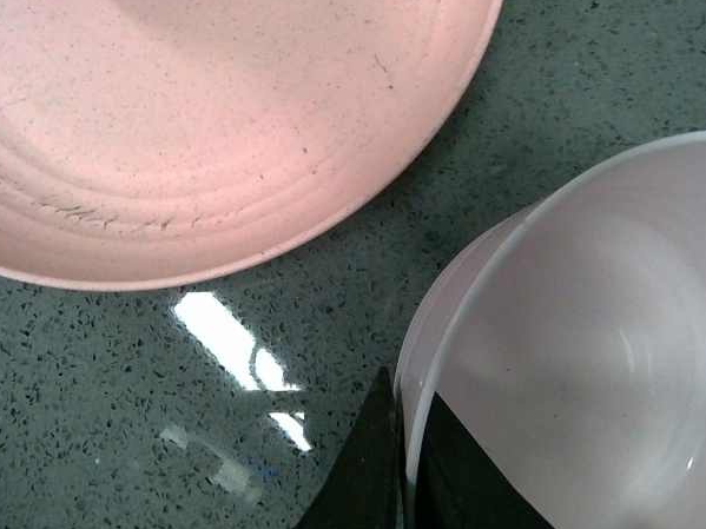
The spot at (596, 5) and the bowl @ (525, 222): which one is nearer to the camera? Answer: bowl @ (525, 222)
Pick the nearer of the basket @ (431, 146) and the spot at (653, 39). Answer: Can't see any basket.
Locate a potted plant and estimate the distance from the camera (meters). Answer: Potted plant not found.
